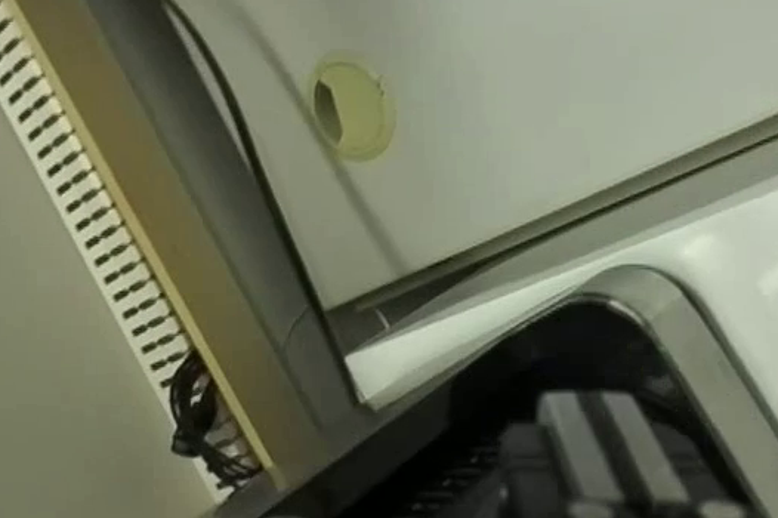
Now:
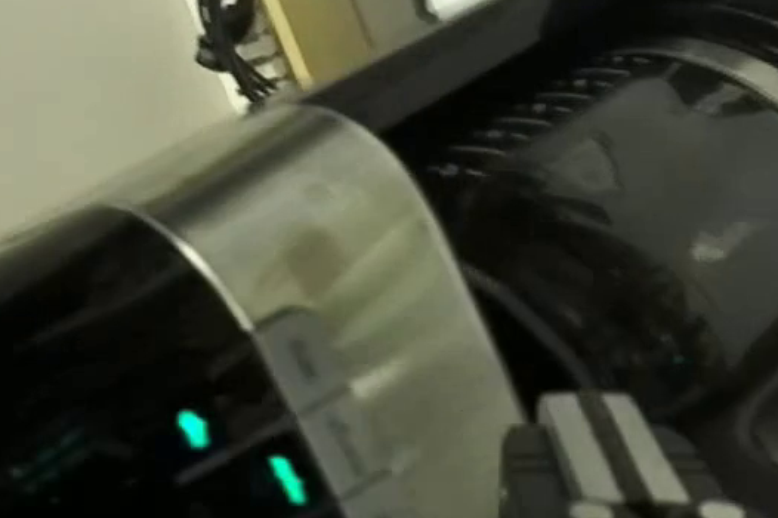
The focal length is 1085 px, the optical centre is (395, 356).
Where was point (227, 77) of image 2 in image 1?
[198, 461]
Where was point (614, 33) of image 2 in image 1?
[495, 418]
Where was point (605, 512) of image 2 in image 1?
on the gripper
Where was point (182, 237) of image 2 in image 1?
out of view
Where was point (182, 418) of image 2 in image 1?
out of view
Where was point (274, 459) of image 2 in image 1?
out of view
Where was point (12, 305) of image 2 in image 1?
out of view
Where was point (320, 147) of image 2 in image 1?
out of view
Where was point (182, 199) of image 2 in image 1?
out of view
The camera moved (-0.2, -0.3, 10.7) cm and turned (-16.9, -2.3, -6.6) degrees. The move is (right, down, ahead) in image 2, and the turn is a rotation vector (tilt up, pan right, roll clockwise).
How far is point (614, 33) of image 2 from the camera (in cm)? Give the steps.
Same point in image 1: (495, 418)
Lens distortion: small
Corrected for the turn = (495, 418) rotated by (16.9, 2.3, 6.6) degrees = (553, 107)
Disparity in y = 107 − 33 = 74 px
Pixels from centre = 107 − 356 = -249 px
Depth = (focal length × move down − pixels from centre × move ahead) ÷ disparity = (1085 × (-0.3) − (-249) × 10.7) ÷ 74 = (-325.5 − (-2664.3)) ÷ 74 = 2338.8 ÷ 74 = 31.6 cm
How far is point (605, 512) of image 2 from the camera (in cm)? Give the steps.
Same point in image 1: it moves with the camera, so can't triangulate
Estimated depth ≈ 13.0 cm
